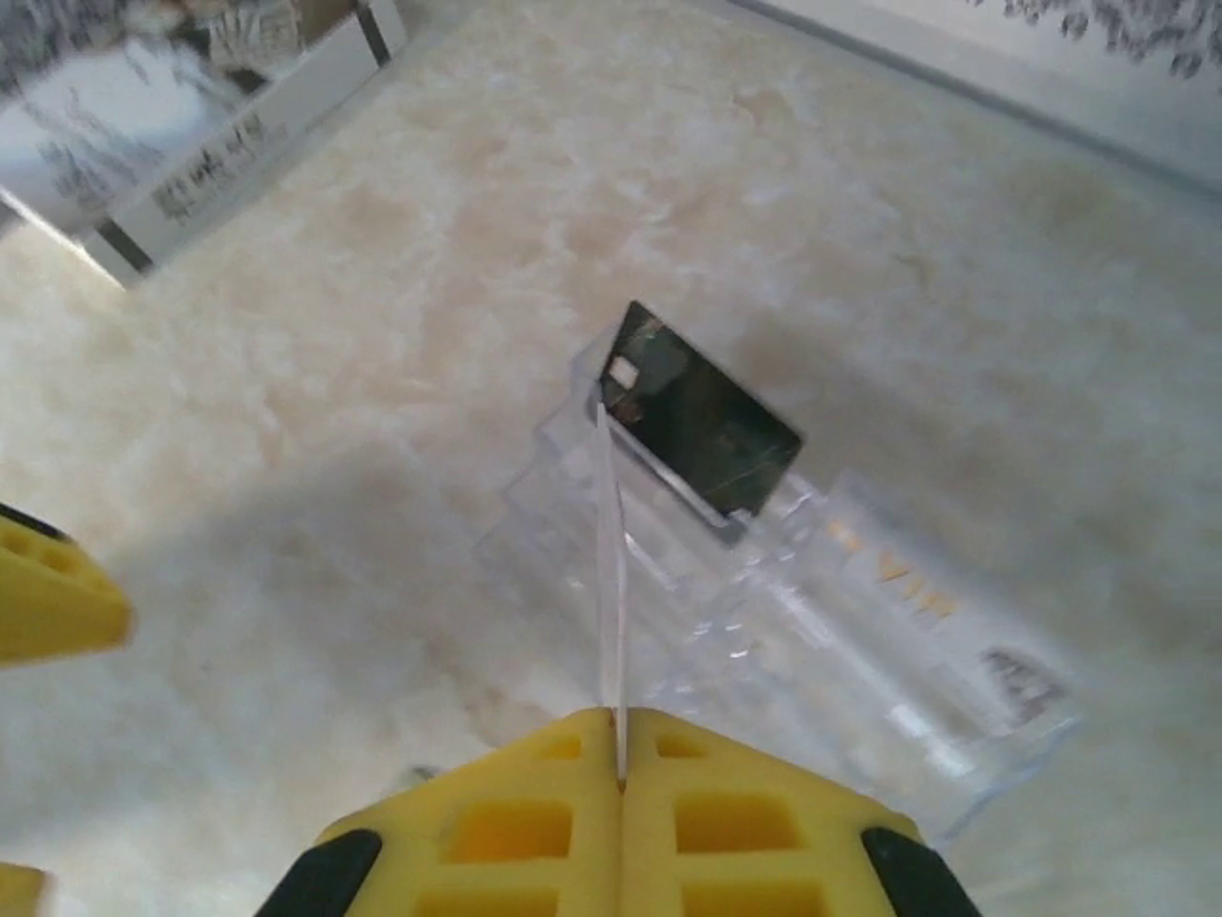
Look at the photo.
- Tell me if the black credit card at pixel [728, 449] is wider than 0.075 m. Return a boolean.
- false
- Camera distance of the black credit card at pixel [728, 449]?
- 26.3 cm or so.
